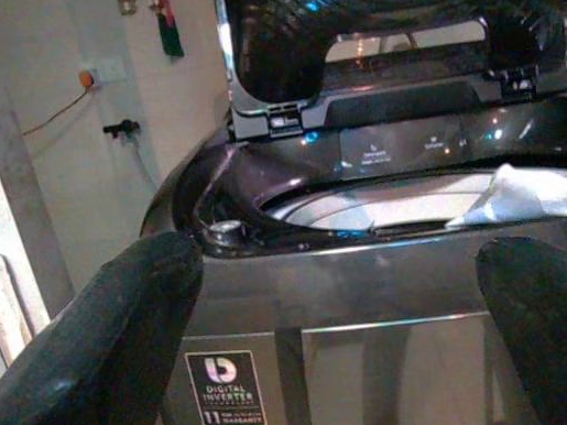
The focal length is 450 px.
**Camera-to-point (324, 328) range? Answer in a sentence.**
Point (324, 328) lies at roughly 29.2 cm from the camera.

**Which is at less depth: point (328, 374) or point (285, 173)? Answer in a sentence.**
Measured from the camera, the closer of point (328, 374) and point (285, 173) is point (328, 374).

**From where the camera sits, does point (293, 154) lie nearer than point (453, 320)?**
No.

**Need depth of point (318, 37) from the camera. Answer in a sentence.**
In this image, the depth of point (318, 37) is roughly 59.7 cm.

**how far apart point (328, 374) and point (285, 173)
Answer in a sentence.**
Measured in 3D, the distance from point (328, 374) to point (285, 173) is 39.8 cm.

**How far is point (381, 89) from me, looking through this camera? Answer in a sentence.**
In this image, the depth of point (381, 89) is roughly 63.7 cm.

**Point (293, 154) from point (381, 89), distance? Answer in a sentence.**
The estimated distance from point (381, 89) to point (293, 154) is 15.8 cm.

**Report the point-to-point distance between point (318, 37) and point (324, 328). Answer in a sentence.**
Point (324, 328) lies at a distance from point (318, 37) of about 43.6 cm.

